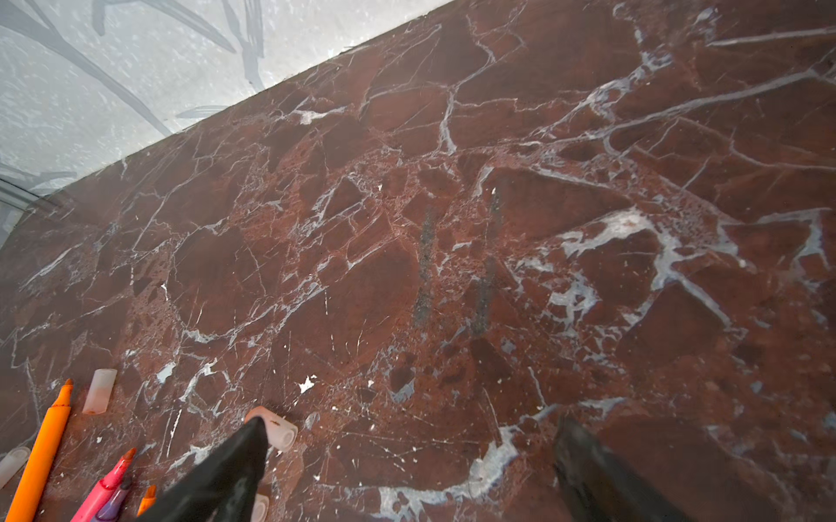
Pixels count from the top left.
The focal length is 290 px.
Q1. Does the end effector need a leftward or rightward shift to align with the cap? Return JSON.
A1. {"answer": "left"}

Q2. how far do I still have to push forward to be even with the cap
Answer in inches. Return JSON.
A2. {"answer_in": 2.6}

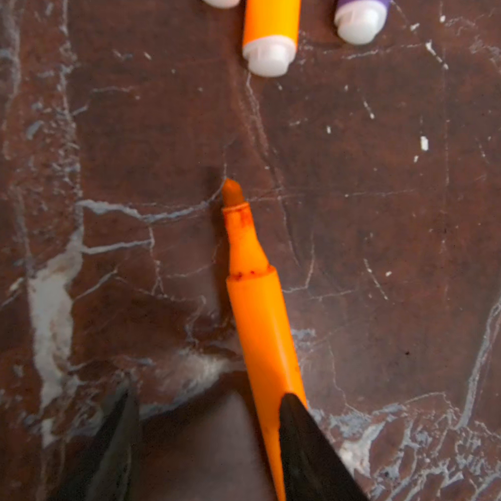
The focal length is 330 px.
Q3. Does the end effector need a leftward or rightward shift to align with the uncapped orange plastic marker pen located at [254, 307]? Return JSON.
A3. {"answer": "right"}

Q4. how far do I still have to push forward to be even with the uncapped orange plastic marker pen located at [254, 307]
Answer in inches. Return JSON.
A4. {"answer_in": 0.5}

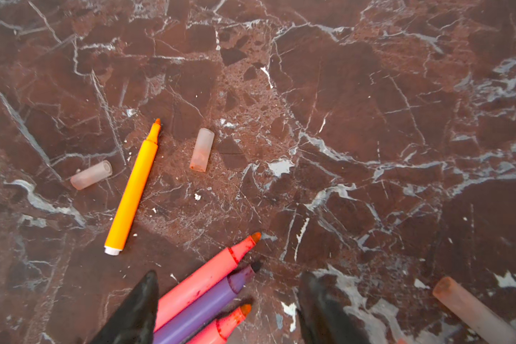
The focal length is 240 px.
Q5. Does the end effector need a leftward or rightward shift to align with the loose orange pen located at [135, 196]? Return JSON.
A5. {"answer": "left"}

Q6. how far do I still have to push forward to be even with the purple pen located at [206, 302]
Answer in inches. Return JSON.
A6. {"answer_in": 1.8}

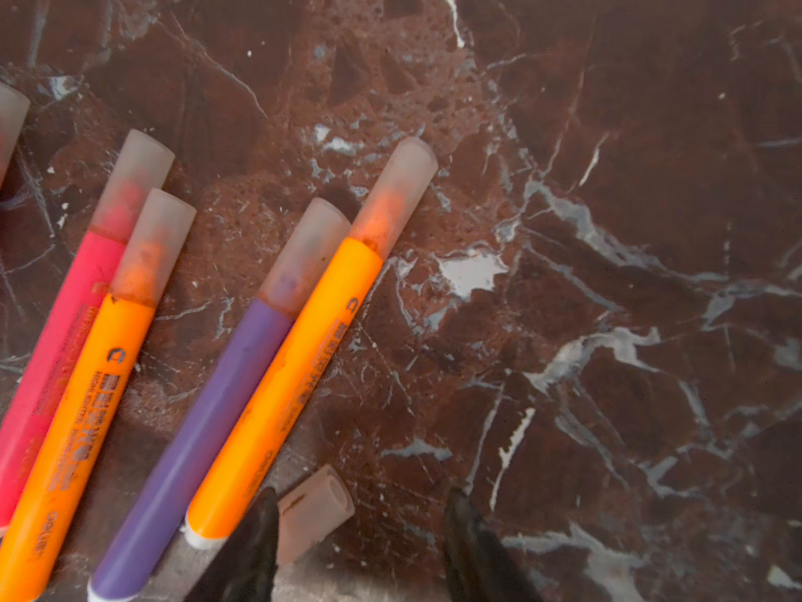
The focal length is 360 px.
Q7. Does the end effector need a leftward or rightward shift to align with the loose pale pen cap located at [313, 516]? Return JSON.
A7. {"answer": "left"}

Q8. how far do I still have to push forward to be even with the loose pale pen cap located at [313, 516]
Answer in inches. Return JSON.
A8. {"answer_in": 0.5}

